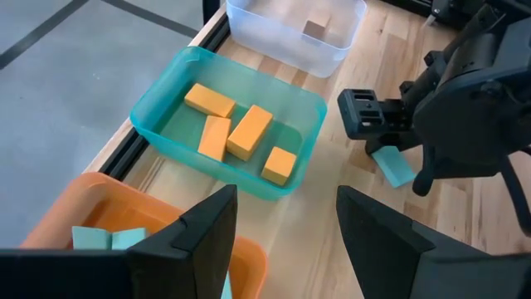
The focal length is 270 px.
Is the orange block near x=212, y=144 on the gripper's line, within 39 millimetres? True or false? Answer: false
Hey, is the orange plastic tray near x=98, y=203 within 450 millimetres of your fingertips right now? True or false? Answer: true
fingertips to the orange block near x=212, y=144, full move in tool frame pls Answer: left: 76 millimetres / down: 45 millimetres / forward: 206 millimetres
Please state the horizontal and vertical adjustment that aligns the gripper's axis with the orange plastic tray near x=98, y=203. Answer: left: 184 millimetres / down: 87 millimetres
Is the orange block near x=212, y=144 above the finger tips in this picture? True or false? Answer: true
